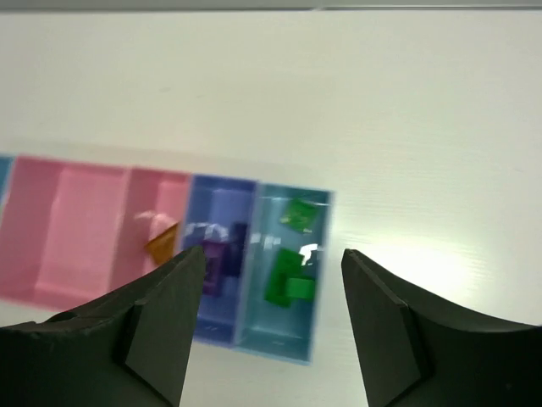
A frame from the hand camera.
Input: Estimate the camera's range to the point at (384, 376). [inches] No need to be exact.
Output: 4
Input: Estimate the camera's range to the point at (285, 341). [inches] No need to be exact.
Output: 14
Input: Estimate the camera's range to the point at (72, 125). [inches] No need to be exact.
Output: 18
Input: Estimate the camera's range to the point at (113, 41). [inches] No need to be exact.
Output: 19
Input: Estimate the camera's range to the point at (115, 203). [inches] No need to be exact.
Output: 17
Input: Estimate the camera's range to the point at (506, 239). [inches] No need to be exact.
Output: 14
